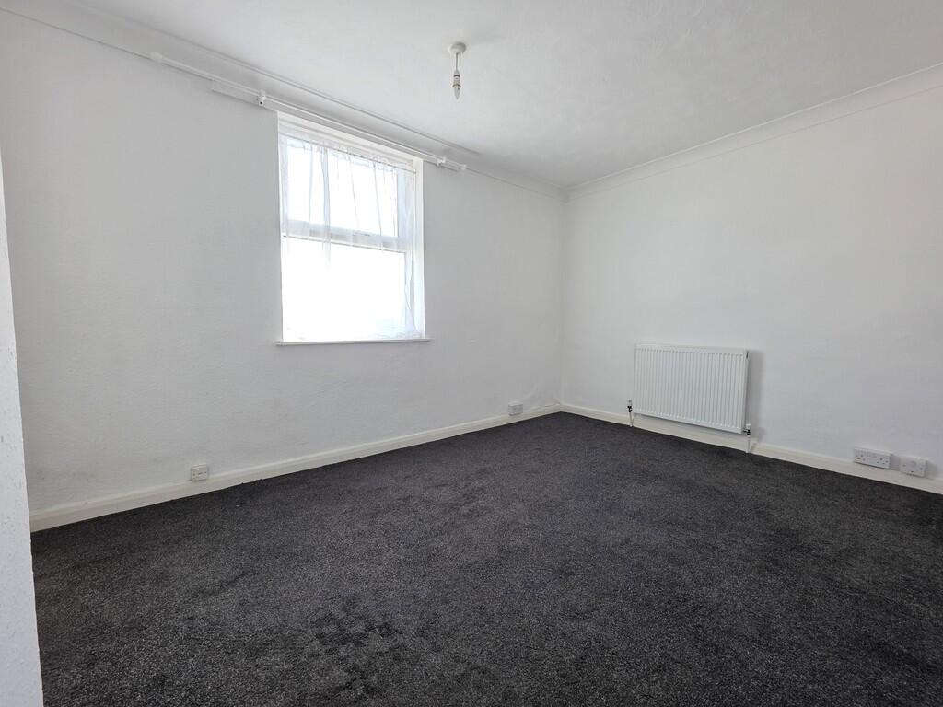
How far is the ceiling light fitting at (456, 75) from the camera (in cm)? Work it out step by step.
Opposite edges: (458, 41), (458, 99)
Actual size ≈ 28.9 cm
Apparent size = 99 − 41 = 58 px
Focal length ≈ 350 px
Distance = focal length × actual size ÷ apparent size = 350 × 28.9 ÷ 58 = 174.4 cm
